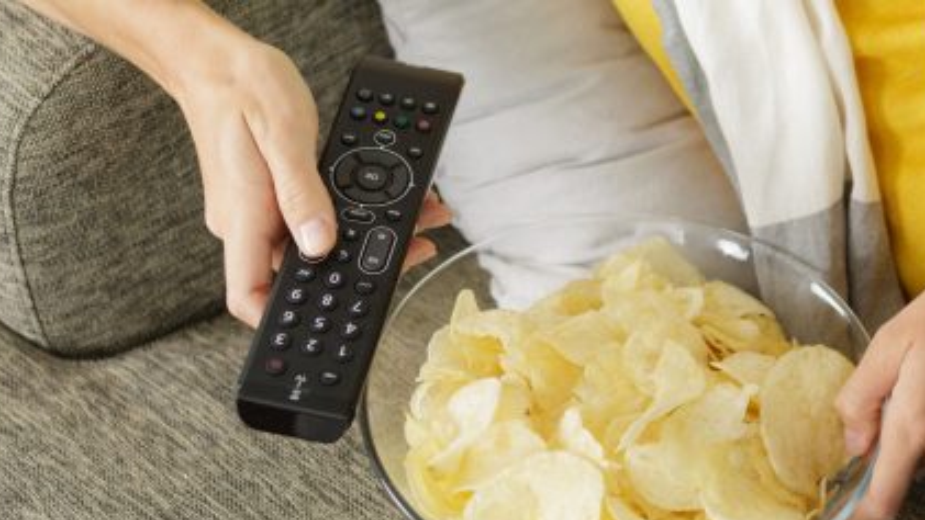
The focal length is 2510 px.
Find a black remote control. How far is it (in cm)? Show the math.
Location: (363, 255)
Edges: (284, 431), (416, 66)
Size in the image = sqrt((416 - 284)^2 + (431 - 66)^2) = 388 px
Real size ≈ 17.1 cm
Distance from the camera = focal length * real size / size in the image = 2510 * 17.1 / 388 = 110.6 cm
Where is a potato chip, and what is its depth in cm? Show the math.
Location: (803, 415)
Edges: (798, 492), (809, 347)
Size in the image = sqrt((809 - 798)^2 + (492 - 347)^2) = 145 px
Real size ≈ 6.3 cm
Distance from the camera = focal length * real size / size in the image = 2510 * 6.3 / 145 = 109.1 cm
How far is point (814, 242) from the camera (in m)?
1.23
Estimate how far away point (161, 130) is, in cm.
127.1
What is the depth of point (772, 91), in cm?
121.4
